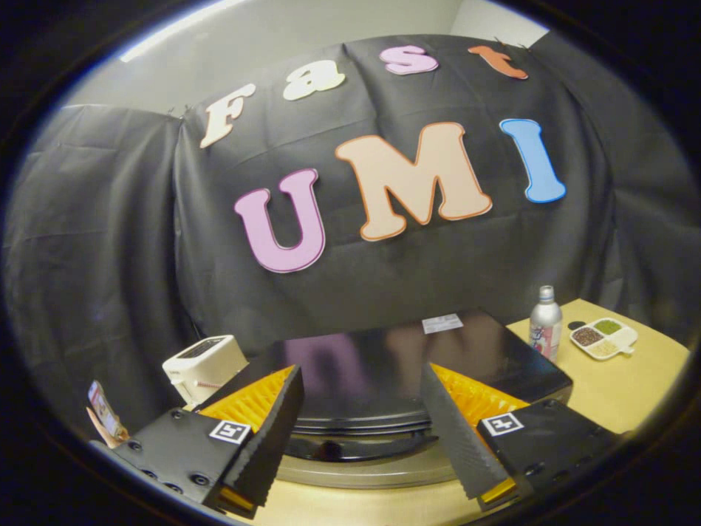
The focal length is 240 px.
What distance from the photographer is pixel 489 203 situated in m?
0.54

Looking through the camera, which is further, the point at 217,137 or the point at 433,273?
the point at 217,137

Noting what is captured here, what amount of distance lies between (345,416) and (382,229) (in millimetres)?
528

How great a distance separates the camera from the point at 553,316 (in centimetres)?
28.7

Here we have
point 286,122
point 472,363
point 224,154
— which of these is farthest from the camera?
point 224,154

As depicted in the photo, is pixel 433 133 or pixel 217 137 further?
pixel 217 137

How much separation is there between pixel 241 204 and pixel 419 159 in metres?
0.56

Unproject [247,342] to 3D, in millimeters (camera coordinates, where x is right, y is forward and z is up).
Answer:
(-369, 764, -319)

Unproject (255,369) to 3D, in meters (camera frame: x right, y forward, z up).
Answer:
(-0.117, 0.252, -0.147)

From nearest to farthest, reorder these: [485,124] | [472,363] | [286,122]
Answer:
[472,363] < [485,124] < [286,122]

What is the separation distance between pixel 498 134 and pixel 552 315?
0.58 meters

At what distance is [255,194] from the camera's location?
0.69 m

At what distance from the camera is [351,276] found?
2.137 feet

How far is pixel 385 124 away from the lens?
574mm

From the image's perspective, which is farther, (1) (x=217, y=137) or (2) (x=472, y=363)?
(1) (x=217, y=137)

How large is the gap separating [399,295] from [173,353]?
823 mm

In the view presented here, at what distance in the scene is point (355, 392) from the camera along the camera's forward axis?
0.18 metres

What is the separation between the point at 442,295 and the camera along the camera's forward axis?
606 millimetres

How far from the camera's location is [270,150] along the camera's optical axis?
0.67 metres

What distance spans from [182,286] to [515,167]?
3.935 feet

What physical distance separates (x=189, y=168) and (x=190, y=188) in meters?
0.12

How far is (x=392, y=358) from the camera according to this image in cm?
22.6

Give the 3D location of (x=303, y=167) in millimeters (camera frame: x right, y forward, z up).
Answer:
(-137, 643, 318)
